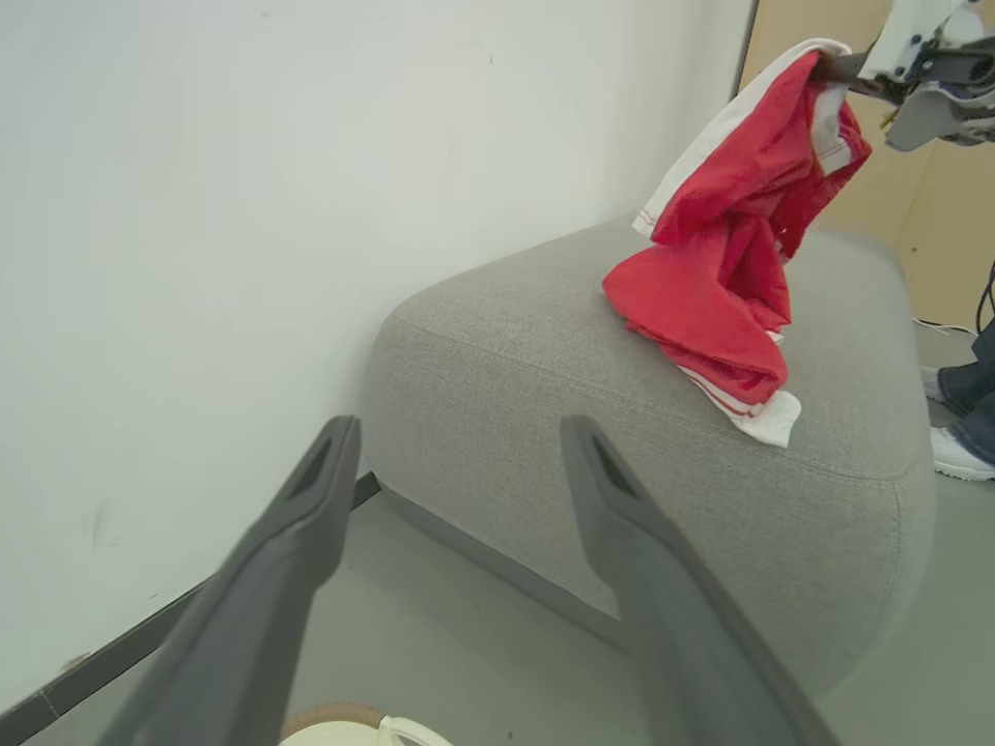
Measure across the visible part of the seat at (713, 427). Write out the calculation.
Real size ≈ 50.4 cm
Edge pixels: (388, 317), (935, 503)
Size in the image = √((935 − 388)² + (503 − 317)²) = 578 px
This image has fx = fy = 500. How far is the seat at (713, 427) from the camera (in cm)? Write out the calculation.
Depth = focal length × real size ÷ size in the image = 500 × 50.4 ÷ 578 = 43.6 cm
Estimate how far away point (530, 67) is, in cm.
68.6
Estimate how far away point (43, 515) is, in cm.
39.9
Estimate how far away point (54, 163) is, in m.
0.33
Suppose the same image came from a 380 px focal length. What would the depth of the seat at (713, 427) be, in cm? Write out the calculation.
Depth = focal length × real size ÷ size in the image = 380 × 50.4 ÷ 578 = 33.1 cm
